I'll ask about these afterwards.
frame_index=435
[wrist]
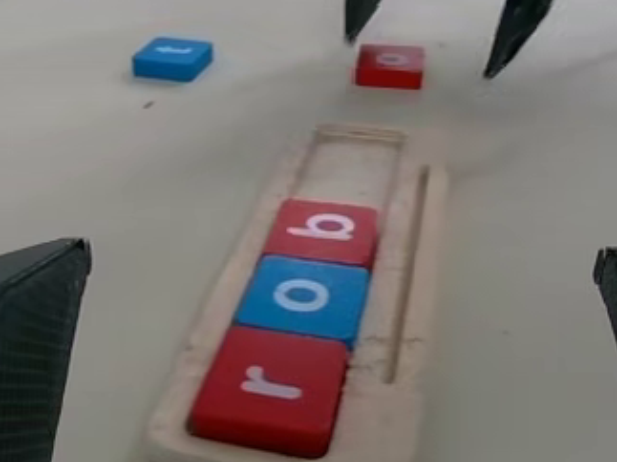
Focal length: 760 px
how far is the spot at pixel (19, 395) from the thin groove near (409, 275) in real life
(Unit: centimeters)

~16.8 cm

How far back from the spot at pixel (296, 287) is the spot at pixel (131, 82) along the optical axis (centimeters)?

~14.6 cm

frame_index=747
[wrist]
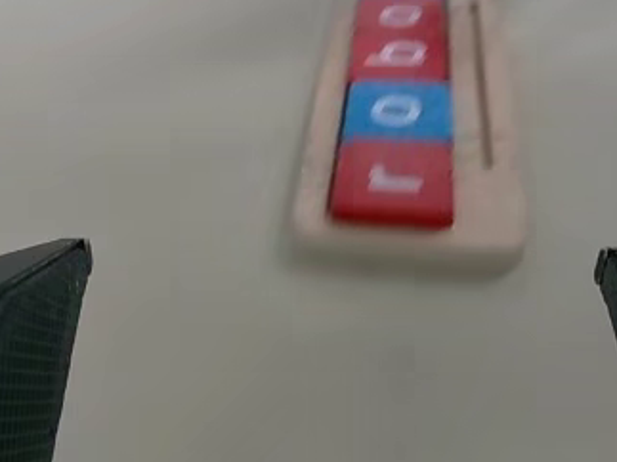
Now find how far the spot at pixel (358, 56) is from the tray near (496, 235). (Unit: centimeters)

~9.1 cm

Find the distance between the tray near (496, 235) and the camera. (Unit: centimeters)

~19.7 cm

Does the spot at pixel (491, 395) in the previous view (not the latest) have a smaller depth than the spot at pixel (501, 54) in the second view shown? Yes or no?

yes

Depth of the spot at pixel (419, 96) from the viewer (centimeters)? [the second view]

~23.7 cm

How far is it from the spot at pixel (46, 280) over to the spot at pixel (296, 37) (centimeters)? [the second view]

~21.5 cm

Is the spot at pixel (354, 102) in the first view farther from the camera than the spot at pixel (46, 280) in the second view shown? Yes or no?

yes

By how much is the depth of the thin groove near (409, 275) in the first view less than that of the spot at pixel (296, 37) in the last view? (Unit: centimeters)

5.0 cm

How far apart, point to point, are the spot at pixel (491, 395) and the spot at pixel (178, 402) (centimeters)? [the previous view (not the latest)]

~8.1 cm

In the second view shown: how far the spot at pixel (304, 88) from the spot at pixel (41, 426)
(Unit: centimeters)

~19.3 cm

